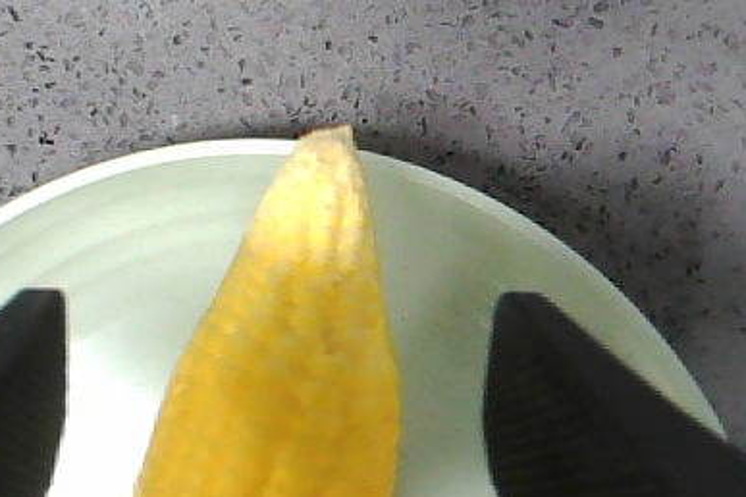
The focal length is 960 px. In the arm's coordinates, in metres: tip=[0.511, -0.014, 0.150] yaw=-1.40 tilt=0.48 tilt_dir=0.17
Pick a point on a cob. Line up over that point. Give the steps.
Cob: at (288, 424)
Spot straight below the gripper: (281, 338)
Error right in the picture ~ 0.001 m
Error up in the picture ~ -0.011 m
Picture right, in the arm's axes = (cos(yaw), sin(yaw)) = (cos(-1.40), sin(-1.40)) = (0.170, -0.985)
Picture up, in the arm's axes = (-sin(yaw), cos(yaw)) = (0.985, 0.170)
Move = error right * picture right + error up * picture up = 0.001 * (0.170, -0.985) + (-0.011) * (0.985, 0.170) = (-0.011, -0.003) m
Target = tip + move = (0.511, -0.014) + (-0.011, -0.003) = (0.500, -0.017) m
Length of the move = sqrt((-0.011)**2 + (-0.003)**2) = 0.011 m
Lined up to begin with (within 0.02 m)? 0.011 < 0.02, so yes
